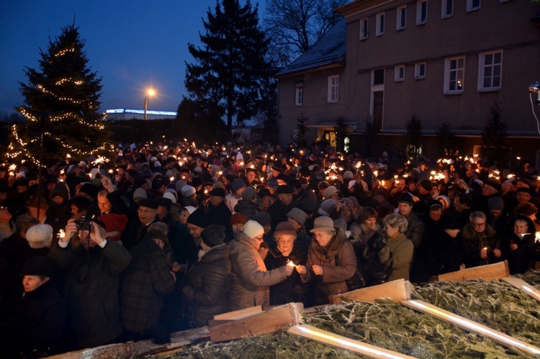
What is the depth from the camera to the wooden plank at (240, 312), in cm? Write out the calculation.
Opposite edges: (214, 320), (262, 309)
Physical size across the view ≈ 38.4 cm
Size in pixels = √((262 − 214)² + (320 − 309)²) = 49 px
Focal length ≈ 480 px
Depth = focal length × physical size / size in pixels = 480 × 38.4 / 49 = 376.2 cm
